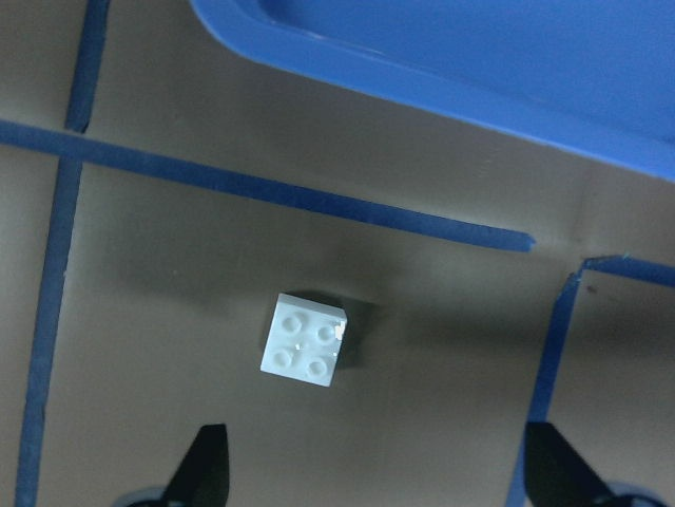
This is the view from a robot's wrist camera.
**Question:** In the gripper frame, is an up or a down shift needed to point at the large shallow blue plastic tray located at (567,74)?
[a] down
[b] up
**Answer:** b

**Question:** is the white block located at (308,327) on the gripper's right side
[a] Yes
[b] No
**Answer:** b

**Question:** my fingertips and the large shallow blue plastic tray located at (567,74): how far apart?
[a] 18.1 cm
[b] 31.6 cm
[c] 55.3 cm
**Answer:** a

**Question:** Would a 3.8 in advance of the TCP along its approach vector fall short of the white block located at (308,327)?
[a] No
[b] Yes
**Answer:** a

